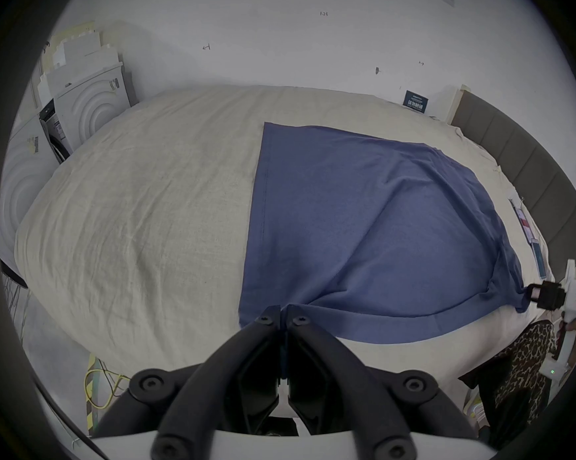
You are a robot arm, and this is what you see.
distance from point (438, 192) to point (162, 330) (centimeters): 49.8
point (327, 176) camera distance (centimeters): 30.0
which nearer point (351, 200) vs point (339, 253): point (339, 253)
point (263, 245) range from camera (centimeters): 21.8
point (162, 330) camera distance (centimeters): 14.7
